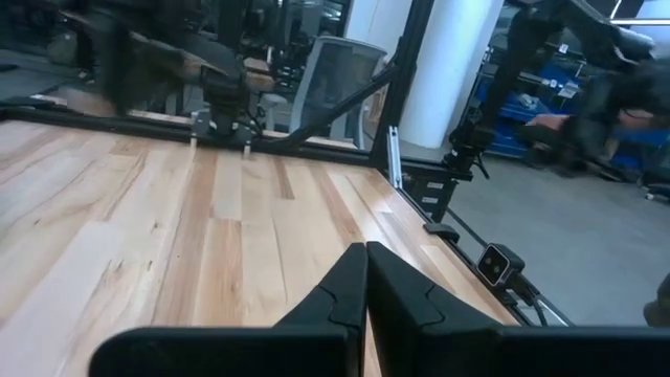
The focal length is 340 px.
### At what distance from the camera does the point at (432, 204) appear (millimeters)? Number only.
884

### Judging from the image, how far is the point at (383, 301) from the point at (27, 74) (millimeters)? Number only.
4835

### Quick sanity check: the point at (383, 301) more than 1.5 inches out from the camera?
yes

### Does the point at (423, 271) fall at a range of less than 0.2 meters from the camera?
no

